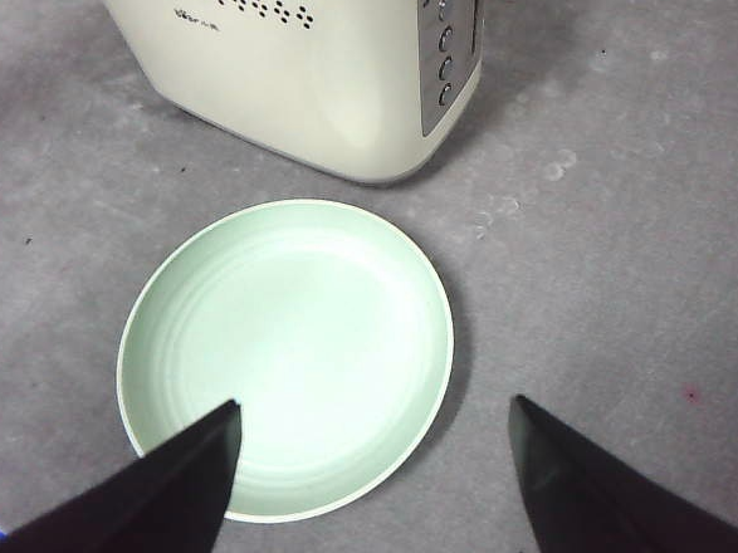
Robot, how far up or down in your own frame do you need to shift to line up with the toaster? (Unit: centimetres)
6.3 centimeters up

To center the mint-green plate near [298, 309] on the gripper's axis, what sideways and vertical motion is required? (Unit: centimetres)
4.9 centimeters left, then 7.8 centimeters down

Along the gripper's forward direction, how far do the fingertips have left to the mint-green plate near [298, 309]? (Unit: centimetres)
22.9 centimeters

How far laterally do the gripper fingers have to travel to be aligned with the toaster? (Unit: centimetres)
1.4 centimeters left

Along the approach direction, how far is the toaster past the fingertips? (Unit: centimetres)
22.2 centimeters

